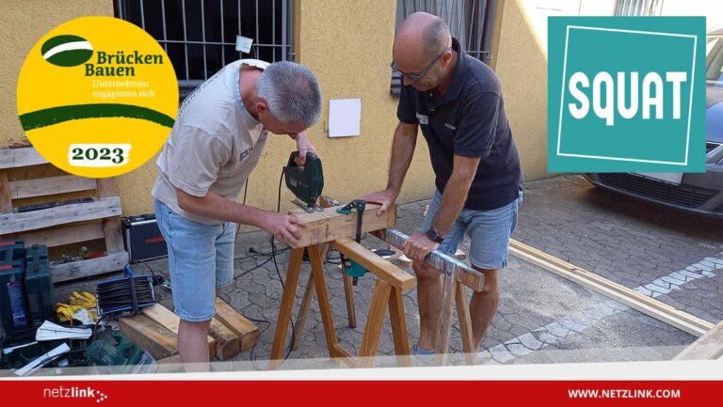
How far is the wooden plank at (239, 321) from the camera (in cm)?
323.4
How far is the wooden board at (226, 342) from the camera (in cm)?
310.9
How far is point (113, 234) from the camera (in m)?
3.93
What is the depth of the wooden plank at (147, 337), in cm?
312.9
